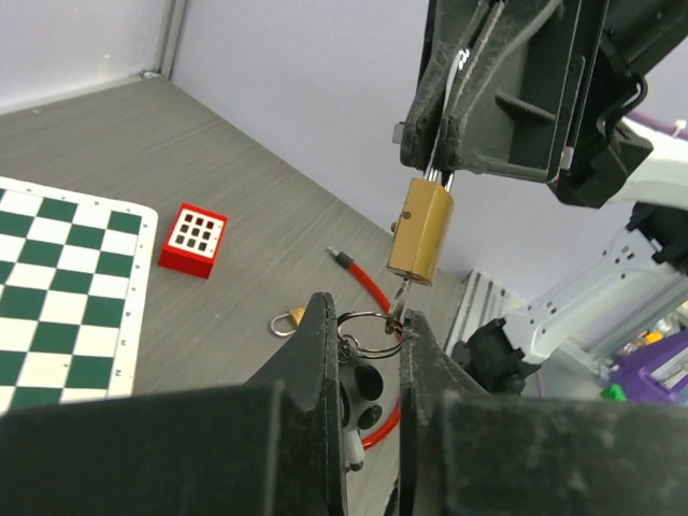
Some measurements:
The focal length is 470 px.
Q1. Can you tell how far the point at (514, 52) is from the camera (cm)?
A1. Maybe 15.6cm.

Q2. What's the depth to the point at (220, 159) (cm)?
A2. The depth is 82.0cm.

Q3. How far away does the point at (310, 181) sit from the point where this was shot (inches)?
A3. Depth: 35.2in.

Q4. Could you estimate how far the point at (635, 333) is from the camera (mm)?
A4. 817mm.

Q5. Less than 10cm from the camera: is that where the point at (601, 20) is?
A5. No.

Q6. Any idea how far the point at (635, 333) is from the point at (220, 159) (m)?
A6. It comes to 0.816m.

